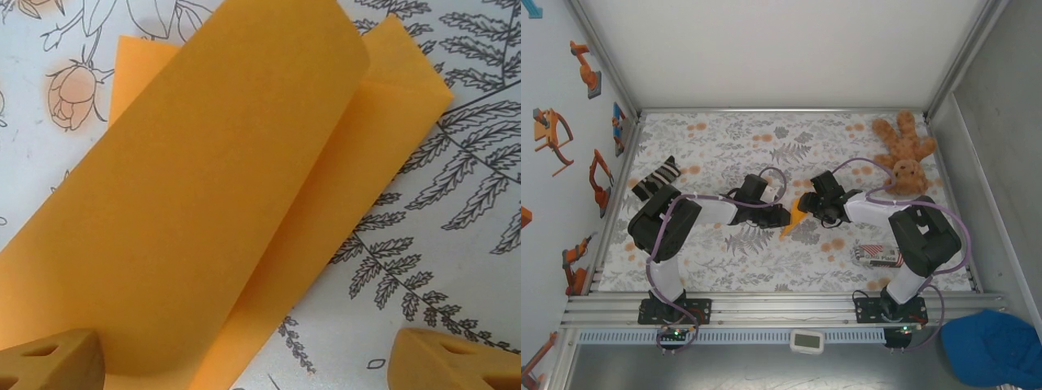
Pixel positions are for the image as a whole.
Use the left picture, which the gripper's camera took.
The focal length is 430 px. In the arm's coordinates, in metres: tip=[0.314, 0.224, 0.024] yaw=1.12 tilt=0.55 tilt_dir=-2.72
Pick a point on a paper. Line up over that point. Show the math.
Paper: pixel (191, 204)
Where the gripper would land: (264, 334)
Gap right in the picture ~ -0.008 m
Gap up in the picture ~ 0.033 m
Picture right, in the arm's axes = (cos(yaw), sin(yaw)) = (cos(1.12), sin(1.12)) = (0.436, 0.900)
Picture up, in the arm's axes = (-sin(yaw), cos(yaw)) = (-0.900, 0.436)
Move = gap right * picture right + gap up * picture up = -0.008 * (0.436, 0.900) + 0.033 * (-0.900, 0.436) = (-0.033, 0.007) m
New position = tip + move = (0.314, 0.224) + (-0.033, 0.007) = (0.281, 0.231) m
Length of the move = sqrt((-0.033)**2 + 0.007**2) = 0.034 m
Lined up already (within 0.02 m)? 0.034 >= 0.02, so no
